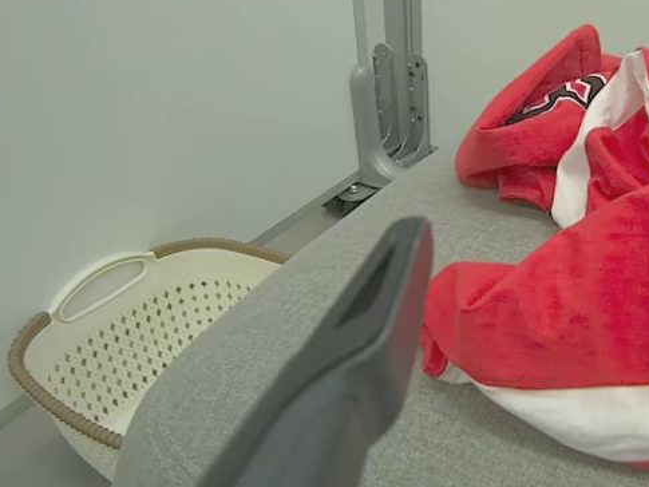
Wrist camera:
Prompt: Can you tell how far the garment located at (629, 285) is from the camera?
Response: Roughly 228 mm

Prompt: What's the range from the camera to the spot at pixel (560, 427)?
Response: Roughly 233 mm

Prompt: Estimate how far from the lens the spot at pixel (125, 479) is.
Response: Roughly 339 mm

